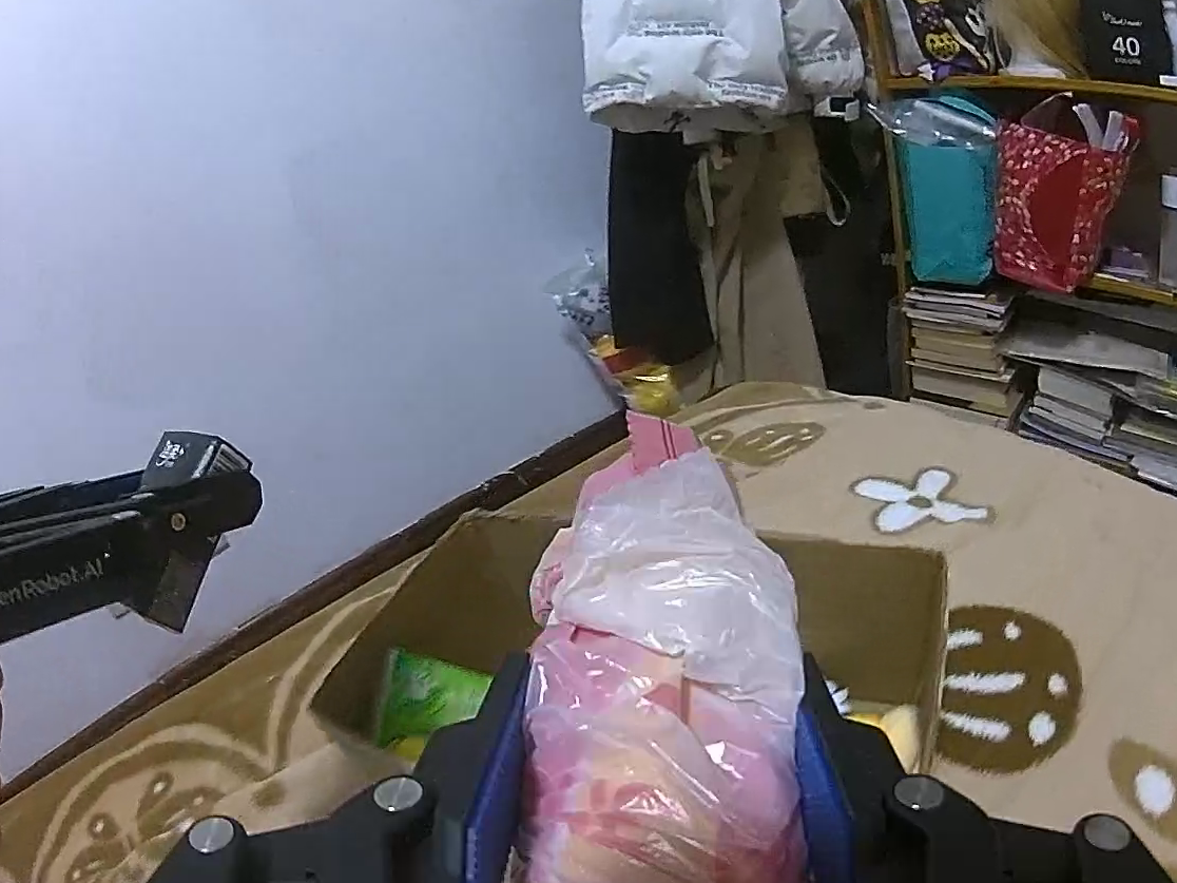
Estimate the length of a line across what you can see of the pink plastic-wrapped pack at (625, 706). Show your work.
Physical span ≈ 4.5 cm
Opposite edges: (527, 701), (798, 717)
Span in the image = sqrt((798 - 527)^2 + (717 - 701)^2) = 271 px
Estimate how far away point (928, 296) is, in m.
1.038
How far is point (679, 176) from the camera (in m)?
1.049
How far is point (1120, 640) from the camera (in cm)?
30.4
